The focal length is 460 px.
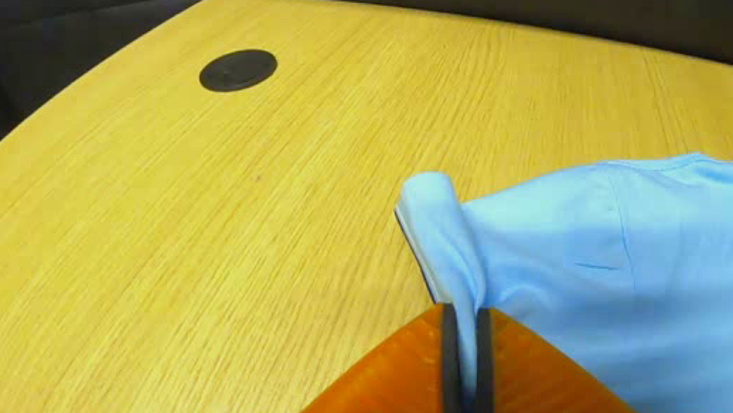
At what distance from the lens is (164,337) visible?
15.1 cm

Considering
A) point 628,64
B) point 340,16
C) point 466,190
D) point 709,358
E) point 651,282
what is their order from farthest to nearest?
1. point 340,16
2. point 628,64
3. point 466,190
4. point 651,282
5. point 709,358

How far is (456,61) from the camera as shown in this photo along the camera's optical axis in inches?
10.30

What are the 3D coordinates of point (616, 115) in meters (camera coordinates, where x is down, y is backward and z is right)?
(-0.054, -0.215, 0.136)

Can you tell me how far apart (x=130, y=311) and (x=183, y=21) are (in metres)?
0.289

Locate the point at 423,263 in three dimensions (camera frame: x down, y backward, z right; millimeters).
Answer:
(23, -158, 19)

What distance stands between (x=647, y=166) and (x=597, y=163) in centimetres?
2.6

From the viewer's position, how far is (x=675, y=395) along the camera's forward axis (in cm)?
11.3

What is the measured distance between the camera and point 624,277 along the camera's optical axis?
15.0 cm

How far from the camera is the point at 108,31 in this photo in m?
0.398

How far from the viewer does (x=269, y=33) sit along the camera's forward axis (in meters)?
0.305

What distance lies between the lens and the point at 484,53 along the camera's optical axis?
267 millimetres

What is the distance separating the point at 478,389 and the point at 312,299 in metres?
0.075

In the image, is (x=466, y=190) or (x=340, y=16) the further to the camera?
(x=340, y=16)

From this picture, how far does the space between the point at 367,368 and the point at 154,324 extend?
90 millimetres

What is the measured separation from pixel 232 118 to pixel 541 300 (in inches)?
7.29

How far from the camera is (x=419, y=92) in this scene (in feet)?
0.789

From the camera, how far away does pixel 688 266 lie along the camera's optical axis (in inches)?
5.83

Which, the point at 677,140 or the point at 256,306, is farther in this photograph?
the point at 677,140

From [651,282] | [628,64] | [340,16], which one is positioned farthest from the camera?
[340,16]

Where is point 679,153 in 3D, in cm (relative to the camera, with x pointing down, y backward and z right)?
(-2.6, -19.1, 16.0)

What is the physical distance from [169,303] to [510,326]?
12.3 cm

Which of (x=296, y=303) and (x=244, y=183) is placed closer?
(x=296, y=303)
